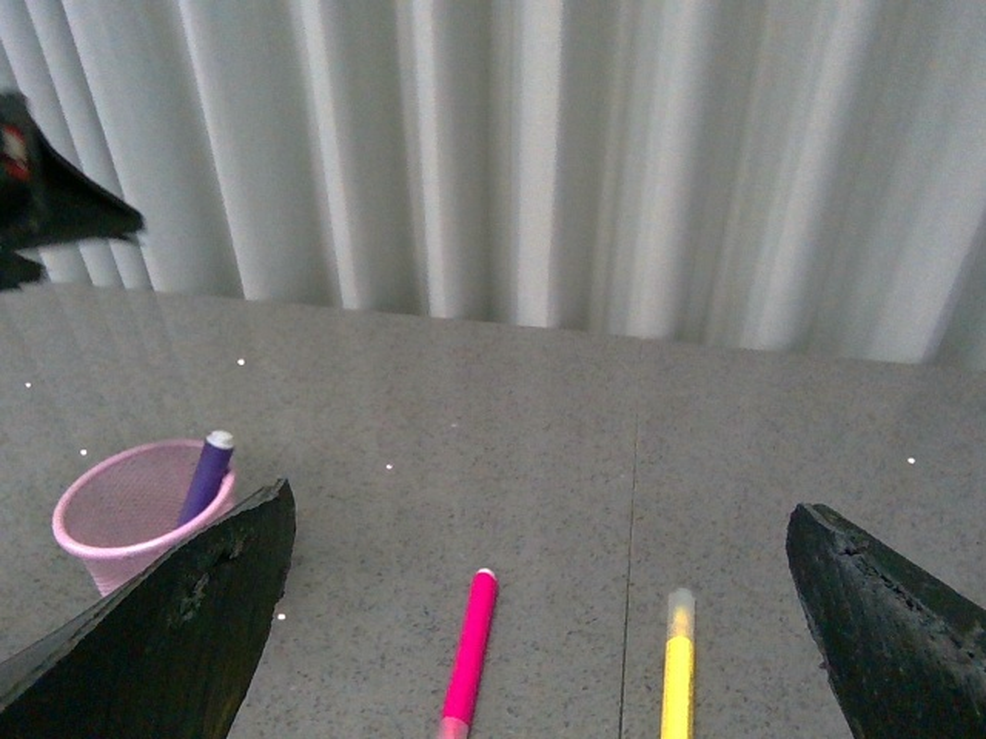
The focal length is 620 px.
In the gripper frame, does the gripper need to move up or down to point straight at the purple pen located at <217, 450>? down
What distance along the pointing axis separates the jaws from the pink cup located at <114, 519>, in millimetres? 182 millimetres
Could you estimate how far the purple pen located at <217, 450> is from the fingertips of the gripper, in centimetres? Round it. 27 centimetres
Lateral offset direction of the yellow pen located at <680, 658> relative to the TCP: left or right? right
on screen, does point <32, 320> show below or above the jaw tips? above
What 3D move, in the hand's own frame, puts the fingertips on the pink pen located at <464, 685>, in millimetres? left: 23 millimetres, down: 230 millimetres, forward: 119 millimetres
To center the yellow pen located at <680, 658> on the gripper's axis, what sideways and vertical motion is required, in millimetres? right: 92 millimetres, down: 225 millimetres
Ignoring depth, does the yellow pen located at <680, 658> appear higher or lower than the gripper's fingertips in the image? lower
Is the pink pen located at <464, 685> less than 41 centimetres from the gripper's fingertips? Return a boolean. true
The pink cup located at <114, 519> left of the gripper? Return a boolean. true
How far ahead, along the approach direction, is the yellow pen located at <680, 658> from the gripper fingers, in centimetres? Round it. 13 centimetres
